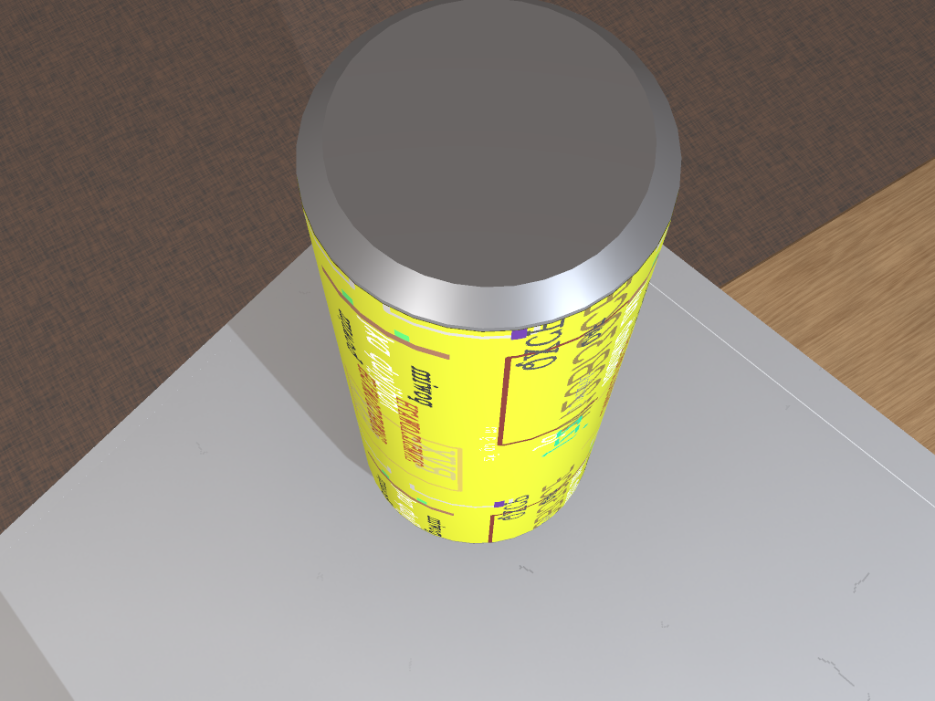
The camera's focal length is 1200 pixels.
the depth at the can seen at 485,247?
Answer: Approximately 6.1 inches
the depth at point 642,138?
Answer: Approximately 6.3 inches
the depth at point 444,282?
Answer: Approximately 6.0 inches
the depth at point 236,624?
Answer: Approximately 10.6 inches
